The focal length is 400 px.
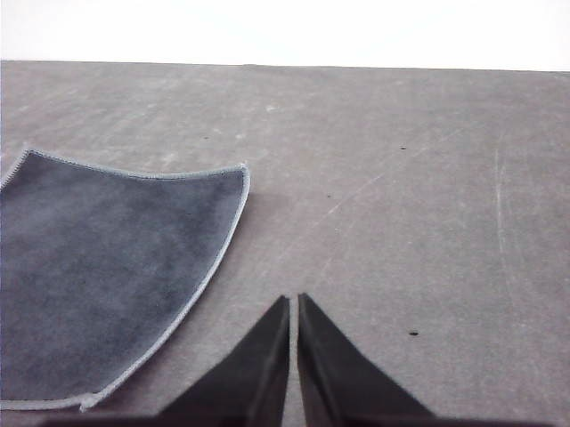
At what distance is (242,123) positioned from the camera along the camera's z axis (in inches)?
19.87

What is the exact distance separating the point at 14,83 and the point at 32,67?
0.088 meters

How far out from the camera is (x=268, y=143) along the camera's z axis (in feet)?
1.506

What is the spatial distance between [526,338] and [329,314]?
0.118 meters

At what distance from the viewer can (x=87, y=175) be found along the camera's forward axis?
0.405 meters

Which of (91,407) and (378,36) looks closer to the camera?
(91,407)

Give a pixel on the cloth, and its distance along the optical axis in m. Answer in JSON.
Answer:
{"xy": [108, 268], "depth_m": 0.298}

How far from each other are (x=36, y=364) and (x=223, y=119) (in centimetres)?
35.6

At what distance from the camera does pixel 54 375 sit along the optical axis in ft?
0.748

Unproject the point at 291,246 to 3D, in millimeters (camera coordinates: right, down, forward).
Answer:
(-1, 27, 313)

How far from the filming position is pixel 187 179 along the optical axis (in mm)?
384

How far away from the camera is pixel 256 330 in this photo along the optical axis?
10.0cm

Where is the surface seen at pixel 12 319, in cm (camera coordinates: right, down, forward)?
(-18.1, 6.9, 26.0)

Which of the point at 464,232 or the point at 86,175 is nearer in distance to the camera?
the point at 464,232

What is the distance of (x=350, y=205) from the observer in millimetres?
357

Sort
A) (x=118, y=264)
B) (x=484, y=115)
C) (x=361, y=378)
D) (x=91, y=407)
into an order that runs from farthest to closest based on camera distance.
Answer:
(x=484, y=115) → (x=118, y=264) → (x=91, y=407) → (x=361, y=378)

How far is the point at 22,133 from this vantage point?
50.0 centimetres

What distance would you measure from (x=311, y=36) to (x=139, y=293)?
528 mm
